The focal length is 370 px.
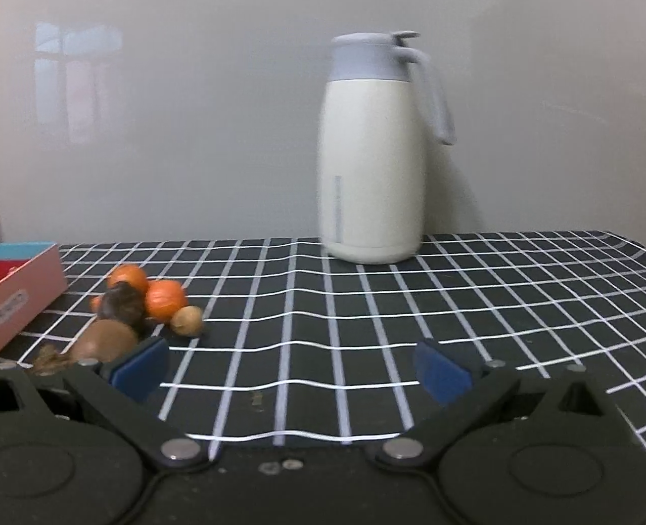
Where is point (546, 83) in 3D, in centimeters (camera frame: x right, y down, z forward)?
(36.6, -28.1, 48.0)

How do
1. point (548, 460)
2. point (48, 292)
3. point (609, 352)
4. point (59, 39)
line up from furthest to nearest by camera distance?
point (59, 39) > point (48, 292) > point (609, 352) > point (548, 460)

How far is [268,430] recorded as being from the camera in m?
0.203

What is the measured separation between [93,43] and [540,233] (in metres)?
0.775

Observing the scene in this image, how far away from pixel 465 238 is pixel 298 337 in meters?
0.329

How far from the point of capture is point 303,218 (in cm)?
54.8

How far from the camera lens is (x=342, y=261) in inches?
17.51

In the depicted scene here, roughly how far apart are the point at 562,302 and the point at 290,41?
0.472 metres

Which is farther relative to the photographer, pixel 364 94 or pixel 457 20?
pixel 457 20

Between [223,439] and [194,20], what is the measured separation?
0.529 meters

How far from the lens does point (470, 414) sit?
67 millimetres

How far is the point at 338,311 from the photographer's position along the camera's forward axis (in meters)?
0.337

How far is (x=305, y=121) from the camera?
0.501m

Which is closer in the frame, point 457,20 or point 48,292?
point 48,292

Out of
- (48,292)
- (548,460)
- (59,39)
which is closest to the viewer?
(548,460)

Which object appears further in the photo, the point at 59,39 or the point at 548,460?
the point at 59,39

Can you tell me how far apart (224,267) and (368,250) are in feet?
0.550

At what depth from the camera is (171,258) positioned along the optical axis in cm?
46.1

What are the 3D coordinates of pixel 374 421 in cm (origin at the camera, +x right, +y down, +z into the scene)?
(3.2, 9.5, 21.2)

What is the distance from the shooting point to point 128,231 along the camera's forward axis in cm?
55.1

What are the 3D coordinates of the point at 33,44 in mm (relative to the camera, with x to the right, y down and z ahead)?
(-494, -377, 425)

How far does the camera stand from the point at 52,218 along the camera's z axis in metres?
0.540

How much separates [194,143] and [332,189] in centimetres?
23.4
